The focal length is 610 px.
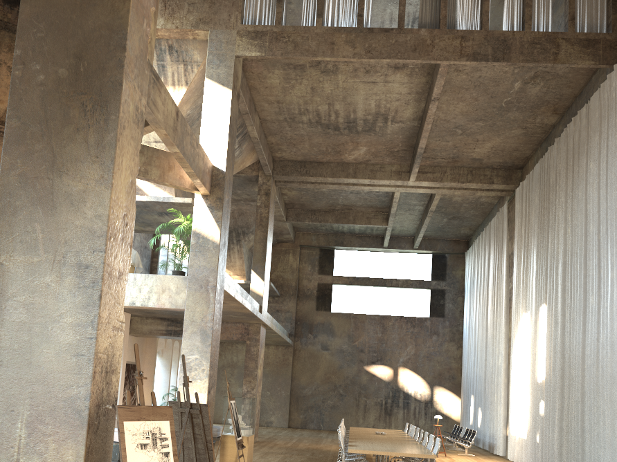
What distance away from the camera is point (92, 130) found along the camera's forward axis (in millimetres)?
5886

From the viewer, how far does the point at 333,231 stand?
29101 mm

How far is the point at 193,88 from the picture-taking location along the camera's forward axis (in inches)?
587

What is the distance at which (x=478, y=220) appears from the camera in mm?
25862

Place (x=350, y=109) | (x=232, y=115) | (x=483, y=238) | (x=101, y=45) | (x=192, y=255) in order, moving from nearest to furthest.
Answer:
(x=101, y=45) < (x=192, y=255) < (x=232, y=115) < (x=350, y=109) < (x=483, y=238)

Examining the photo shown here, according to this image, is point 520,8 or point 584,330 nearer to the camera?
point 584,330

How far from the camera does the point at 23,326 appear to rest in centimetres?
544

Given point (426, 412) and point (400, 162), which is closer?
point (400, 162)

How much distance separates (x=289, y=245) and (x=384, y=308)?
93.8ft

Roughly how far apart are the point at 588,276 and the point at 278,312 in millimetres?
17652

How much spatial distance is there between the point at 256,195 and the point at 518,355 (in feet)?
35.6

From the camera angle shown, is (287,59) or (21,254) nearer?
(21,254)

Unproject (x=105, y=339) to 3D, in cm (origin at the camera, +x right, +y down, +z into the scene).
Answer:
(-187, 99, 555)

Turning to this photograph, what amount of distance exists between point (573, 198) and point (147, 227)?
11345mm

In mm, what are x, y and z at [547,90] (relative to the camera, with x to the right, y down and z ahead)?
(5774, -3354, 15362)

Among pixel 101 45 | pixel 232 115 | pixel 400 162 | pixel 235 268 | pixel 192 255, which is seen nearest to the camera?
pixel 101 45

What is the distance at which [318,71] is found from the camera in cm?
1529

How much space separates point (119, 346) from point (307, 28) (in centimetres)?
974

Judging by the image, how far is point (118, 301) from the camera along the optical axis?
5.86m

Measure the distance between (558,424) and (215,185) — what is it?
9506mm

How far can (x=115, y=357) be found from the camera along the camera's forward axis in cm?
577

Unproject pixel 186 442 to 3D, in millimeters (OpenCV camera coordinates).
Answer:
(-1511, 2604, 7234)

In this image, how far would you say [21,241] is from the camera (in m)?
5.65
